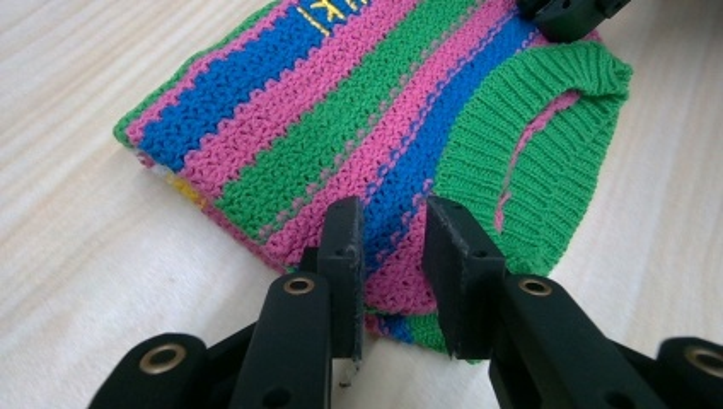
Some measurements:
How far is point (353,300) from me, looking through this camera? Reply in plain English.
Somewhere near 7 centimeters.
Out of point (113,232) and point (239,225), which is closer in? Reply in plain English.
Point (239,225), it seems.
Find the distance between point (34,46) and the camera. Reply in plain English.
Its depth is about 14 centimeters.
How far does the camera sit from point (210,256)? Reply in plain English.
Its depth is about 12 centimeters.
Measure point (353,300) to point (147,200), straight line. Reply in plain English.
About 9 centimeters.
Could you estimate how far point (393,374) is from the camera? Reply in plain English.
11 centimeters, roughly.
